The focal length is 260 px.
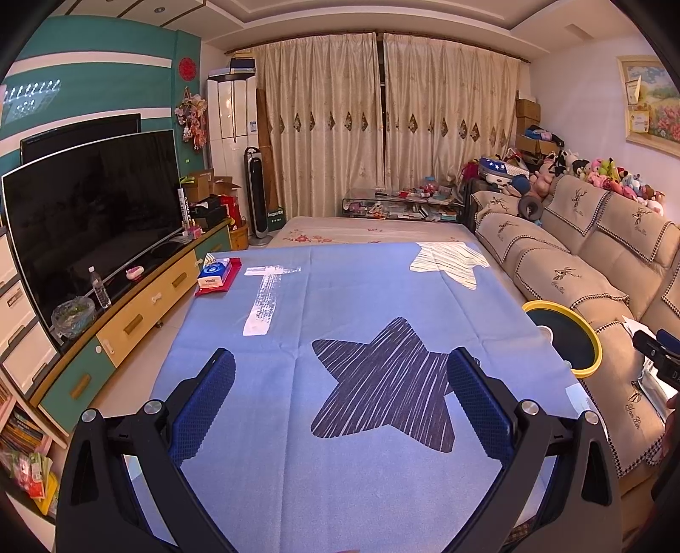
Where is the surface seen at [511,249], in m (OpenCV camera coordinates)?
(1.118, -0.200, 1.406)

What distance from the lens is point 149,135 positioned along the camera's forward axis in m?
1.294

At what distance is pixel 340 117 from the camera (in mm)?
2402

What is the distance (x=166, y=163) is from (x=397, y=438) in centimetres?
218.3

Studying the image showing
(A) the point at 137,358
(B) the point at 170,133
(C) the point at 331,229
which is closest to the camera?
(A) the point at 137,358

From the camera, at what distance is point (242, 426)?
22.2 centimetres

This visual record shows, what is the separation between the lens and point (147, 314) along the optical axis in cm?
127.1

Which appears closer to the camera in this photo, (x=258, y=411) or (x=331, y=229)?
(x=258, y=411)

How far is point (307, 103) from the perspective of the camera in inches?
91.98

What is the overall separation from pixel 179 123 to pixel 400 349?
8.383ft

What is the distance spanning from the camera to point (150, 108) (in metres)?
1.385

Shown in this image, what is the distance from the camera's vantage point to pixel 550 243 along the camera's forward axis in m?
1.319

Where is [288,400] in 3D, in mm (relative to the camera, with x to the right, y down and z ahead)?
(-51, 125, 251)

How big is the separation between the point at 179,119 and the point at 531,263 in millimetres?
2894

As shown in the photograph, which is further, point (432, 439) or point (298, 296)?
point (298, 296)

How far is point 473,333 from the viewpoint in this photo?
332 millimetres

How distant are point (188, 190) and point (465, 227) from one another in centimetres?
251.9

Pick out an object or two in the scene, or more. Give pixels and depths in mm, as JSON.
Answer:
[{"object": "blue tissue pack", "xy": [213, 273], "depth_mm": 405}]
